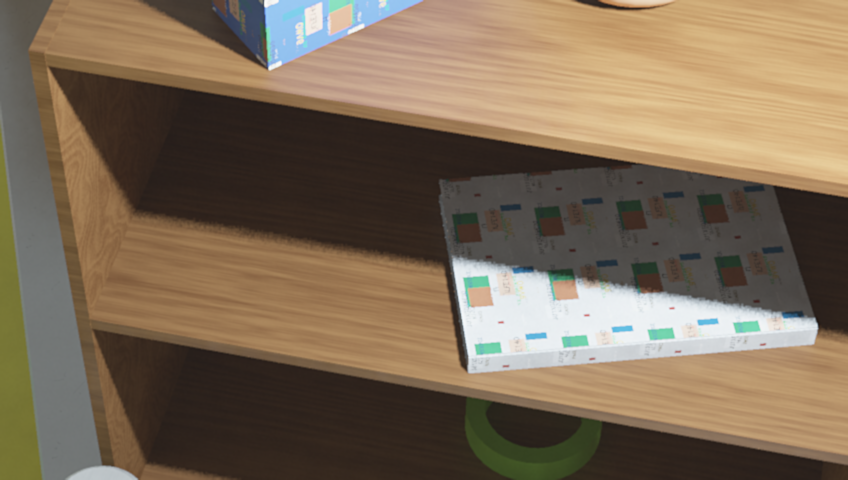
(1) Report the depth value at the spot at column 619, row 294. No need to be exact. Say it as you would aloud.
Solution: Four feet.
(2) What's the camera-distance offset of the spot at column 28, row 450 beyond the book at column 619, row 266? No need to be exact. Say it as you would aloud.
Solution: Four feet.
(3) Determine whether the spot at column 147, row 458 is located at a distance greater than 3.4 feet from the camera. True or false?
Solution: True.
(4) What's the z-distance of the spot at column 432, row 146 from the camera? No need to be exact. Say it as you would aloud.
Solution: Five feet.
(5) Give me the depth of the spot at column 658, row 427. No need to be exact. Say it as you would aloud.
Solution: Four feet.
(6) What is the depth value of the spot at column 539, row 420? No need to be exact. Say it as you would aloud.
Solution: Five feet.
(7) Taking depth into account, what's the distance between the spot at column 147, row 458 and the spot at column 432, row 146? No need to be exact. Say it as you would aloud.
Solution: One foot.
(8) What's the distance to the spot at column 725, row 179 from the camera position? No need to be exact. Say it as you would aloud.
Solution: Five feet.
